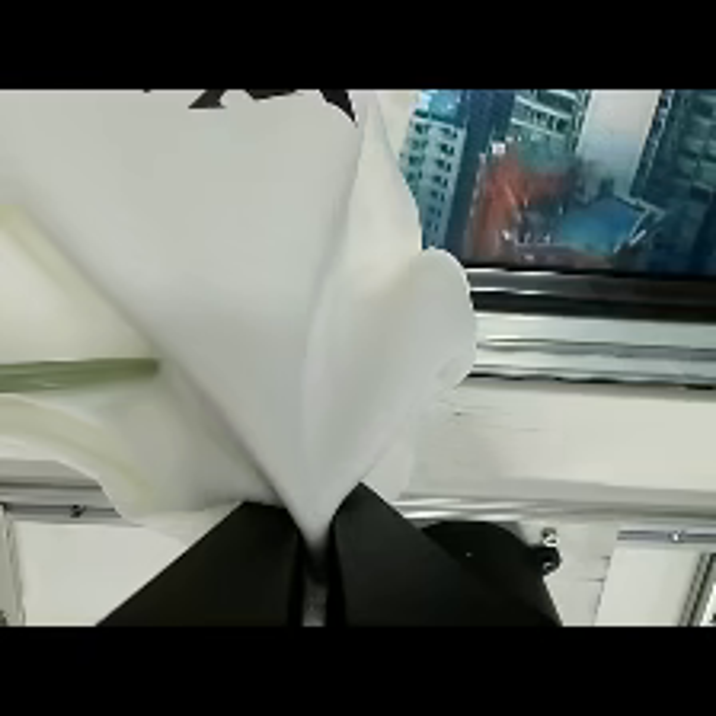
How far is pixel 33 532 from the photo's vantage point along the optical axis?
468 millimetres

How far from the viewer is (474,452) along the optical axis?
0.44 metres

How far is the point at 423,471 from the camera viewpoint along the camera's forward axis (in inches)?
17.62

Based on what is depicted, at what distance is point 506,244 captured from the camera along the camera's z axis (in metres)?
0.39

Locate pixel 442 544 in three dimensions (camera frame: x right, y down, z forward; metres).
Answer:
(0.079, 0.088, 0.437)

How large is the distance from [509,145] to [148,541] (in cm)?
31.6

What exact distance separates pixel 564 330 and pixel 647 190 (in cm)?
8.2

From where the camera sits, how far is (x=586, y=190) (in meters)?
0.38

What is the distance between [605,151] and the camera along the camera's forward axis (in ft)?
1.22

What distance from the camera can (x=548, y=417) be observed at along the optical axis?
1.416 feet

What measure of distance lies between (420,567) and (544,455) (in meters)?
0.34

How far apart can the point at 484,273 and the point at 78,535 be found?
29.7cm

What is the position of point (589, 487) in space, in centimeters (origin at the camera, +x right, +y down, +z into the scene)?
(17.2, 5.5, 45.1)

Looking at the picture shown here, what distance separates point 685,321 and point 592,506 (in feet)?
0.41

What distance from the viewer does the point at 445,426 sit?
435 millimetres

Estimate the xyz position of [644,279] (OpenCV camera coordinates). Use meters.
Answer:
(0.180, -0.064, 0.396)

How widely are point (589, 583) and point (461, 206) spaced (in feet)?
0.86

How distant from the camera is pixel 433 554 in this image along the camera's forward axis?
0.13 meters
